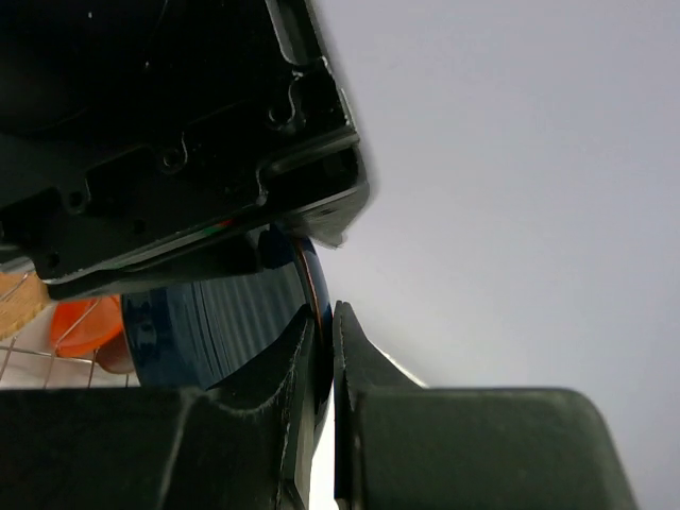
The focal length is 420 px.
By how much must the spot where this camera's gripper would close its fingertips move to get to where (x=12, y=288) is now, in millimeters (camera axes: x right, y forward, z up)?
(-237, 156, -3)

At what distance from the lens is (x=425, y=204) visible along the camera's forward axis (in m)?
0.617

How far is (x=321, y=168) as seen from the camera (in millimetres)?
92

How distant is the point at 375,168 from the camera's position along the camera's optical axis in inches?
24.10

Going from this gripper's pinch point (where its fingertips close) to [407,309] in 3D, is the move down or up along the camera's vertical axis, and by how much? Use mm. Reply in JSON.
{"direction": "down", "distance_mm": 66}

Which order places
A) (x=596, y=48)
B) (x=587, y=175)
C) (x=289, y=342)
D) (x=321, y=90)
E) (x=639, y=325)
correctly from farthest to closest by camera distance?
1. (x=639, y=325)
2. (x=587, y=175)
3. (x=596, y=48)
4. (x=289, y=342)
5. (x=321, y=90)

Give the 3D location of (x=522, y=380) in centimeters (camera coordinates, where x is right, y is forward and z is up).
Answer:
(30.1, 69.7, -20.5)

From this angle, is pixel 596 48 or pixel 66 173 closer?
pixel 66 173

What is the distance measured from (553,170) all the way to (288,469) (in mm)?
584

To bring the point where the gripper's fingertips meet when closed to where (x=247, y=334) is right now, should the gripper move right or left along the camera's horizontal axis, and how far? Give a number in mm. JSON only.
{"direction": "left", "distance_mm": 34}

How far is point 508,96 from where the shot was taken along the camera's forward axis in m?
0.537

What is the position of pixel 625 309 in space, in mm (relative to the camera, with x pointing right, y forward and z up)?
(418, 613, -76)

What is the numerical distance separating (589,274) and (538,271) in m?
0.070

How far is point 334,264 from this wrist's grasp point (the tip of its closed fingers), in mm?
540

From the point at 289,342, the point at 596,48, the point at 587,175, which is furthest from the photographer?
the point at 587,175

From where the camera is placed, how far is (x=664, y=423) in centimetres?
67.0

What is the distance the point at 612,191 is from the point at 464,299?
251 millimetres

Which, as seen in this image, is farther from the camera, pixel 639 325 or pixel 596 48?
pixel 639 325

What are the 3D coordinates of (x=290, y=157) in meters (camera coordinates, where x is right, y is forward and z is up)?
(-0.011, 0.086, 0.021)

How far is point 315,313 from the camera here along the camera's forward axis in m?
0.123

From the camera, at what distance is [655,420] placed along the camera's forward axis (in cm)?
67.1

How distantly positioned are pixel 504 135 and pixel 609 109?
0.126m

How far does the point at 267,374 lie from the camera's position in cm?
8.5

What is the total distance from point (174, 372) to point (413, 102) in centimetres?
48.3

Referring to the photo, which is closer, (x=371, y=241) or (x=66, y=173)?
(x=66, y=173)

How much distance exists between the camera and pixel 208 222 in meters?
0.091

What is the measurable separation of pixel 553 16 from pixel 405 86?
18.8 cm
